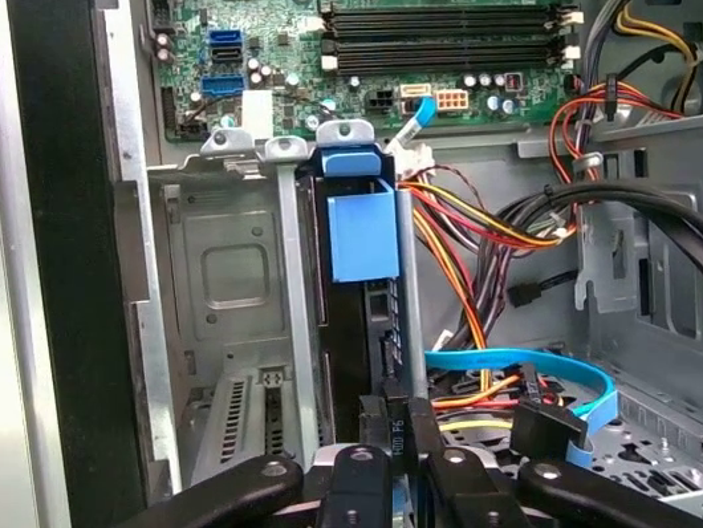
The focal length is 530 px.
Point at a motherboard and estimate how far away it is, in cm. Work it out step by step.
Pixel: (305, 9)
Opposite edges: (151, 18), (568, 5)
Size in the image = √((568 - 151)² + (18 - 5)²) = 417 px
Actual size ≈ 23.5 cm
Distance from the camera = focal length × actual size / size in the image = 530 × 23.5 / 417 = 29.9 cm
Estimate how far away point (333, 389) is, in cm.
16.6
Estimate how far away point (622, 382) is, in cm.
29.2
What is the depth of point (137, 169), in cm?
14.0
